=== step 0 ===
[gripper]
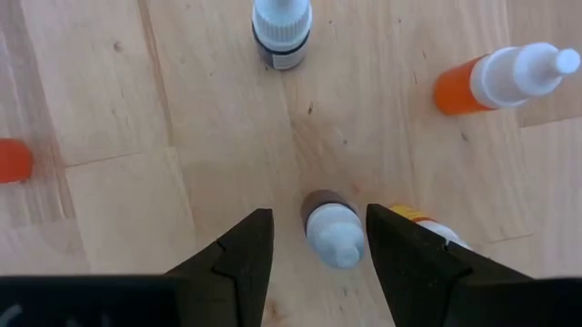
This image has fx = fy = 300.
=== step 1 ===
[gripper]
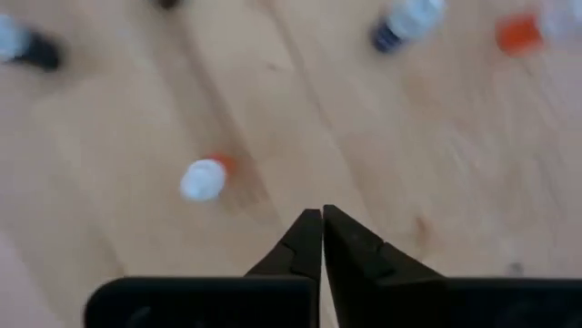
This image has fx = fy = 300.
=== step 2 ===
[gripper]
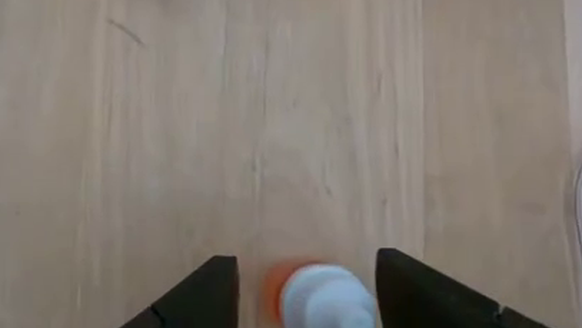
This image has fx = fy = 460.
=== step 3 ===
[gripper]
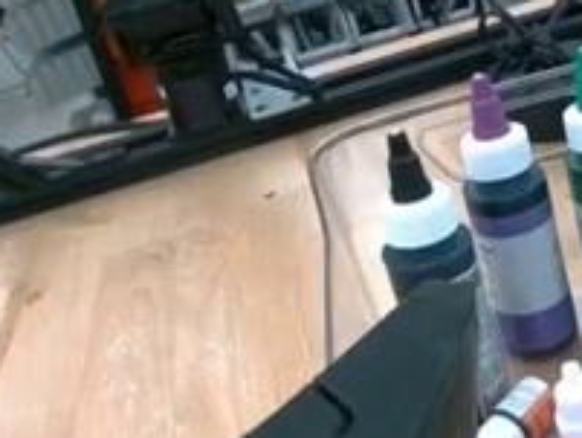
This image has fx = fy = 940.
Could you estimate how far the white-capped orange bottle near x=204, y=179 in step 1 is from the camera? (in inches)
4.7in
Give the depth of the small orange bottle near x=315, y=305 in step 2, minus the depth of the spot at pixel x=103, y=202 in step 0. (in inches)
-1.3in
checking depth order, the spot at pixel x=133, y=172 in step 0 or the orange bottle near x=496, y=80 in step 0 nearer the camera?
the orange bottle near x=496, y=80 in step 0
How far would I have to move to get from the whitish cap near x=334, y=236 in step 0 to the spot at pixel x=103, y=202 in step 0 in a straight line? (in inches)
3.7in
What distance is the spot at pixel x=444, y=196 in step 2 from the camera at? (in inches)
5.2in
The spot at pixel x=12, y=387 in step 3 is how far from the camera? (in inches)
20.9in
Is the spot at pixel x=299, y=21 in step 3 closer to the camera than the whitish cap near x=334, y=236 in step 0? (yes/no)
no
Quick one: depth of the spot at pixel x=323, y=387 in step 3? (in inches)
3.0in
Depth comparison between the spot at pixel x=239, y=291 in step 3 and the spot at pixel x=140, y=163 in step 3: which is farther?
the spot at pixel x=140, y=163 in step 3
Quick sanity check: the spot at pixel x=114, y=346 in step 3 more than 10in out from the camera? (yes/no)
yes
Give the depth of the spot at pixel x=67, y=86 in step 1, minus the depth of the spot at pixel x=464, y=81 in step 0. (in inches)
2.2in
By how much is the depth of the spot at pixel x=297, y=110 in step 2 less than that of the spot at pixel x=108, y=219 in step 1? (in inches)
1.3in
